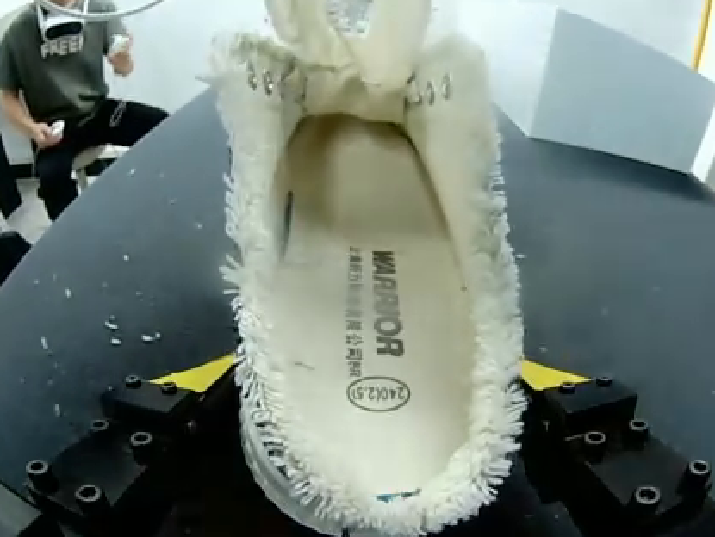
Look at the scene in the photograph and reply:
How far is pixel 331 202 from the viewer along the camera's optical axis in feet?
0.503

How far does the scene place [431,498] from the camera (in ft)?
0.233

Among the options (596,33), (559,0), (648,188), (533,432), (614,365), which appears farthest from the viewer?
(559,0)

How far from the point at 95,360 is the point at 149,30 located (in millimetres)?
1706

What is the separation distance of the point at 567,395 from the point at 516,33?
41.8cm

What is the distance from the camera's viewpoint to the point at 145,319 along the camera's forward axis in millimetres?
134

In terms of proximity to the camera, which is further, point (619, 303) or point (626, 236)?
point (626, 236)

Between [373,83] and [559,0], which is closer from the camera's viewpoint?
[373,83]

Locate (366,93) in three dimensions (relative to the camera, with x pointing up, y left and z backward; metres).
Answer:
(0.078, -0.003, -0.150)

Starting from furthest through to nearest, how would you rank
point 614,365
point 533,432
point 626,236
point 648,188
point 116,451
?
point 648,188
point 626,236
point 614,365
point 533,432
point 116,451

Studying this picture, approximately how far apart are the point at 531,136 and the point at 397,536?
37.1 centimetres

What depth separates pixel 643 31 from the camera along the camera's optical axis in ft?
3.050

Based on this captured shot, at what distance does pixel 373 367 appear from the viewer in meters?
0.106

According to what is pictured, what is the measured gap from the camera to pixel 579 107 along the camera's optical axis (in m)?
0.301

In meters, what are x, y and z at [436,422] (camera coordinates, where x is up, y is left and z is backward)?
(-0.043, -0.021, -0.093)

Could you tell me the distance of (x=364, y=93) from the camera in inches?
5.91

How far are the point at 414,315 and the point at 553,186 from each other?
20.3 cm

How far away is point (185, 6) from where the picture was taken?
3.597 feet

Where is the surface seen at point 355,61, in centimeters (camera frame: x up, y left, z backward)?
(8.9, 0.2, -13.9)

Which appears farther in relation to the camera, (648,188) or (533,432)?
(648,188)

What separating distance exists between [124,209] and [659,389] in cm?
30.3

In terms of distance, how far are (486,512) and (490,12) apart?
0.549 meters

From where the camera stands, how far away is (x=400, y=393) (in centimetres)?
10.0
